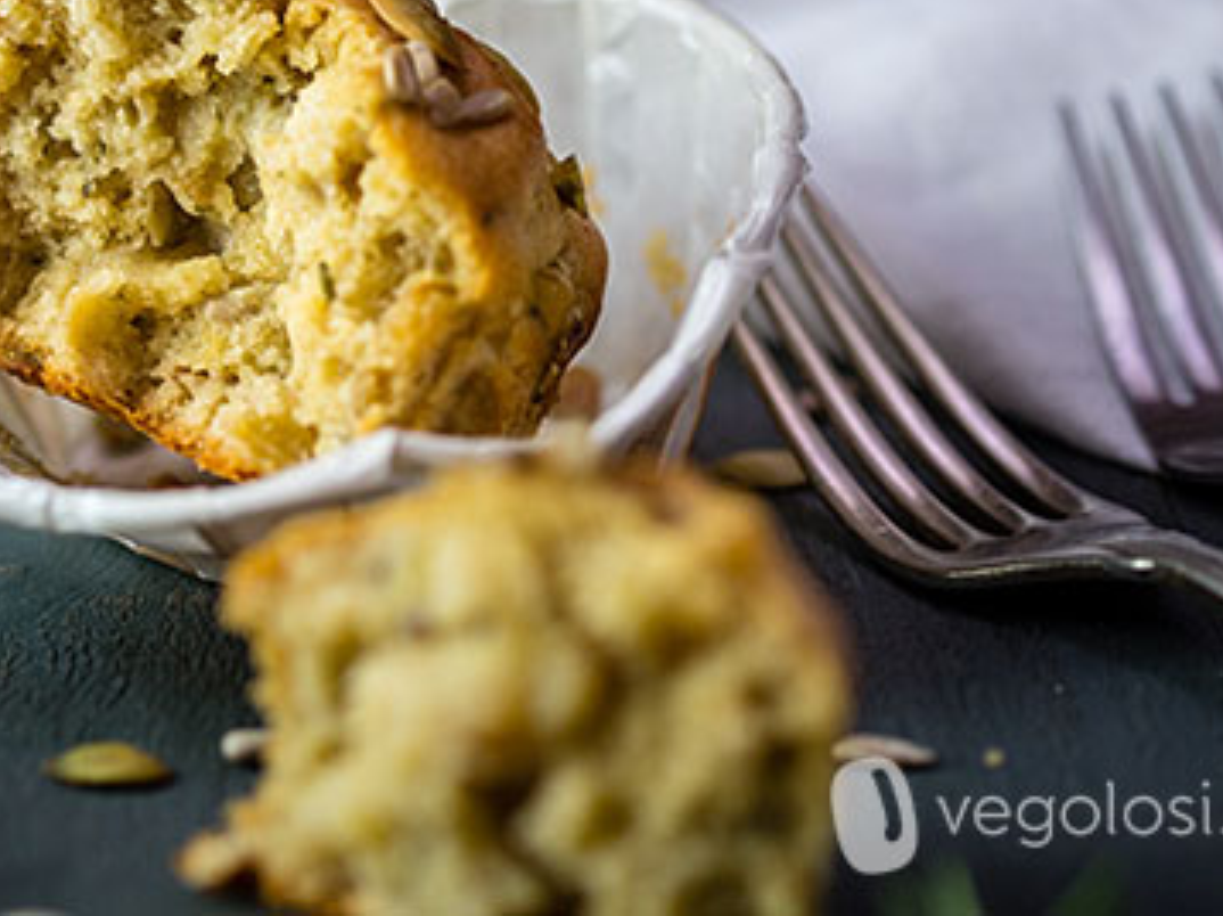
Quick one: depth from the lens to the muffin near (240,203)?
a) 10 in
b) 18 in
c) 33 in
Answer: a)
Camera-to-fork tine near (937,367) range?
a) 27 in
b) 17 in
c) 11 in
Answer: c)
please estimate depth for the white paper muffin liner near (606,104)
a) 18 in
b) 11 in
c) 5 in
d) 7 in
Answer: b)
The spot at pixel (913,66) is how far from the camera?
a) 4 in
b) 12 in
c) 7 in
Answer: b)
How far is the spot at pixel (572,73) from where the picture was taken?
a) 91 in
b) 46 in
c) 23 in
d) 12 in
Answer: d)
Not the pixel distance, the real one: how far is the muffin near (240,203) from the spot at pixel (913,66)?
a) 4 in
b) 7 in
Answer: a)
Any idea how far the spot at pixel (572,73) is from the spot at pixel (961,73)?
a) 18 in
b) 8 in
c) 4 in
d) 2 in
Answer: d)
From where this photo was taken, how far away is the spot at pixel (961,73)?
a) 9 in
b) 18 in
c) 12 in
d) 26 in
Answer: c)
